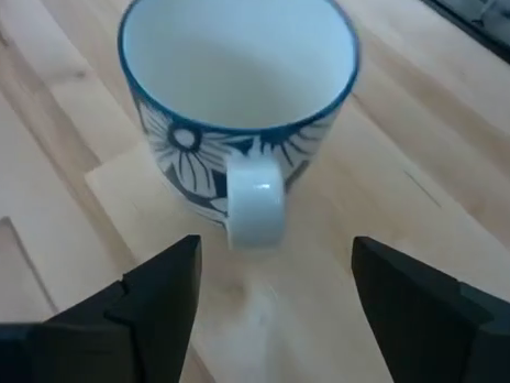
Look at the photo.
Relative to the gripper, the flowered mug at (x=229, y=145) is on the left.
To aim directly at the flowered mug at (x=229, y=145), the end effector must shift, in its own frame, up.
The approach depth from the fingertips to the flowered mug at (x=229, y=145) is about 14 mm.
